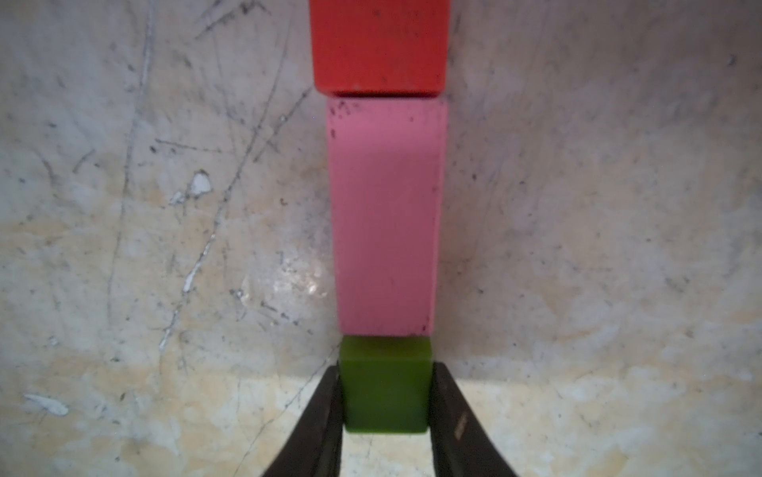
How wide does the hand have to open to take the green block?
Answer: Approximately 2.8 centimeters.
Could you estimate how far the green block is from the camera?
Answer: Approximately 8.2 centimeters.
